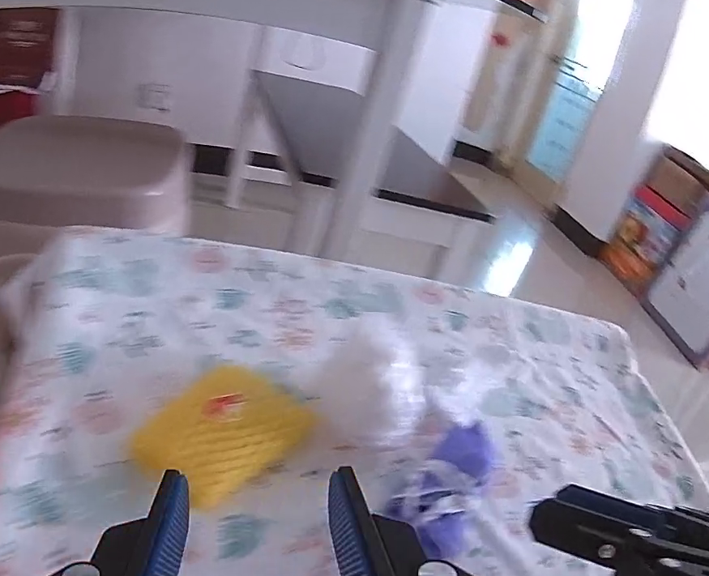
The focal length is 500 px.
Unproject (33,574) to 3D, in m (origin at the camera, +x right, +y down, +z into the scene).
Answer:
(-0.116, 0.105, 0.133)

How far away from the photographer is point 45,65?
3.976 ft

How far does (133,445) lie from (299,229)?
54.7 cm

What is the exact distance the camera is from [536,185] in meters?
3.100

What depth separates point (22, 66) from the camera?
118.7 centimetres

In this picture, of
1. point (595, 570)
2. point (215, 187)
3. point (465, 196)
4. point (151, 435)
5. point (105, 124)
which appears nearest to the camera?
point (151, 435)

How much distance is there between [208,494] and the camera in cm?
18.7

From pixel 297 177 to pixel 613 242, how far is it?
7.368 ft

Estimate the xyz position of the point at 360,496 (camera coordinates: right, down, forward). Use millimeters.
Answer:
(2, 45, 102)

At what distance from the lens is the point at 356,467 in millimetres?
241

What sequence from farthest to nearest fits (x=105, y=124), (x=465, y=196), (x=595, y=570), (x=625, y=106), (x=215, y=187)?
(x=625, y=106) → (x=215, y=187) → (x=465, y=196) → (x=105, y=124) → (x=595, y=570)

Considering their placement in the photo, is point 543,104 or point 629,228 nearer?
point 629,228

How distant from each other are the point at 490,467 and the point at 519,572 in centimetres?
5.9

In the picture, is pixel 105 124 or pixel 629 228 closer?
pixel 105 124

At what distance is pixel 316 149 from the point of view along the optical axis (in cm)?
77.6

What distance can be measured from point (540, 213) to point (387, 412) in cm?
292.3

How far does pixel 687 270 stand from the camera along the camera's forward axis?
1.956 meters

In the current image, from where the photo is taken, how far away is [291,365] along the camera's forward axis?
0.944 ft

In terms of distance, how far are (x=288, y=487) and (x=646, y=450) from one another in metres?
0.303

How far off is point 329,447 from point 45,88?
1539 millimetres

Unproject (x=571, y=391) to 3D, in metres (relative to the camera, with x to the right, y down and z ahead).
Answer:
(0.178, 0.076, 0.370)

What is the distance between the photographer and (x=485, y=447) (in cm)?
24.2
